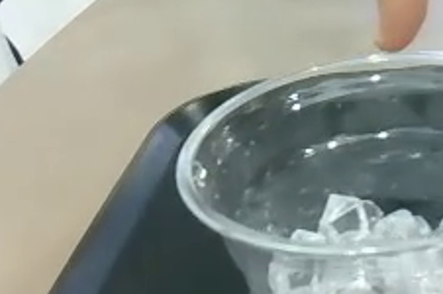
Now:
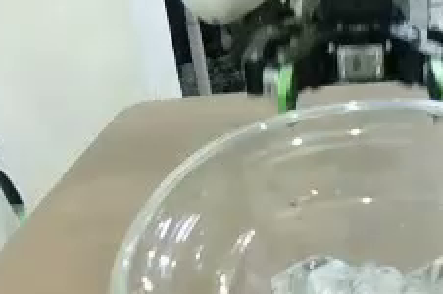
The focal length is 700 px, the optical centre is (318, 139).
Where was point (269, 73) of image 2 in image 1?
out of view
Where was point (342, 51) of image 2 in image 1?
out of view
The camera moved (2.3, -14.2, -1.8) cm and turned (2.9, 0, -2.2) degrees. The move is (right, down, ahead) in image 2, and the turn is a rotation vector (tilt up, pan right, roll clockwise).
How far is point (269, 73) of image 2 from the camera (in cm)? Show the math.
Match in image 1: out of view, so can't triangulate
Depth: about 43.0 cm
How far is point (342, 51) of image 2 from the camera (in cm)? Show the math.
Match in image 1: out of view, so can't triangulate
Depth: about 45.1 cm
